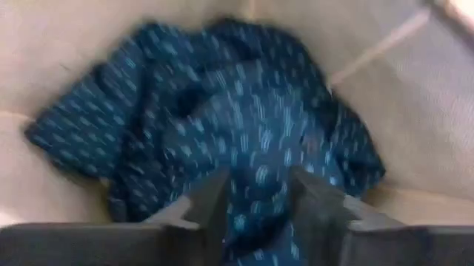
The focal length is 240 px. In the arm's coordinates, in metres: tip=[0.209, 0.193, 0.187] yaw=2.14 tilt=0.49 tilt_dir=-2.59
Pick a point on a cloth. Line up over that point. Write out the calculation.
Cloth: at (255, 174)
Where the gripper would land: (250, 173)
Gap right in the picture ≈ 0.004 m
Gap up in the picture ≈ 0.000 m
Picture right, in the arm's axes = (cos(yaw), sin(yaw)) = (cos(2.14), sin(2.14)) = (-0.539, 0.842)
Picture up, in the arm's axes = (-sin(yaw), cos(yaw)) = (-0.842, -0.539)
Move = gap right × picture right + gap up × picture up = 0.004 × (-0.539, 0.842) + 0.000 × (-0.842, -0.539) = (-0.002, 0.003) m
New position = tip + move = (0.209, 0.193) + (-0.002, 0.003) = (0.207, 0.196) m
Length of the move = √((-0.002)² + 0.003²) = 0.004 m
Lined up before moving (within 0.02 m)? 0.004 < 0.02, so yes
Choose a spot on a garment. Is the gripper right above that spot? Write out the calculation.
Garment: at (259, 199)
Where the gripper would land: (250, 173)
Gap right in the picture ≈ 0.007 m
Gap up in the picture ≈ -0.022 m
Picture right, in the arm's axes = (cos(yaw), sin(yaw)) = (cos(2.14), sin(2.14)) = (-0.539, 0.842)
Picture up, in the arm's axes = (-sin(yaw), cos(yaw)) = (-0.842, -0.539)
Move = gap right × picture right + gap up × picture up = 0.007 × (-0.539, 0.842) + (-0.022) × (-0.842, -0.539) = (0.015, 0.018) m
New position = tip + move = (0.209, 0.193) + (0.015, 0.018) = (0.224, 0.211) m
Length of the move = √(0.015² + 0.018²) = 0.023 m
Lined up (within 0.02 m)? 0.023 ≥ 0.02, so no
